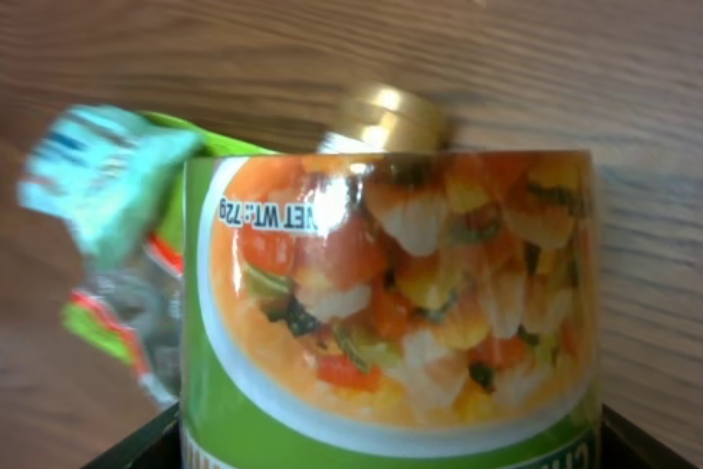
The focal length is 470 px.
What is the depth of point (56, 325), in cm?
33.6
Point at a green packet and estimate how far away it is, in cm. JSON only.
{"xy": [121, 314], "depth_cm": 27.7}
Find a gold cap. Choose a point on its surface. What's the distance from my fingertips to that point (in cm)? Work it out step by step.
Where the fingertips would meet: at (388, 427), depth ≈ 9.5 cm
Gold cap: at (386, 117), depth ≈ 19.1 cm
Ahead = object depth - fingertip depth = 19.1 - 9.5 = 9.6 cm
Right of the fingertips ≈ -0.1 cm
Down from the fingertips ≈ -9.2 cm
Total distance = √(ahead² + right² + down²) = √(9.6² + (-0.1)² + (-9.2)²) = 13.3 cm
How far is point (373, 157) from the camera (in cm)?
5.8
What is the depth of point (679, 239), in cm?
19.4
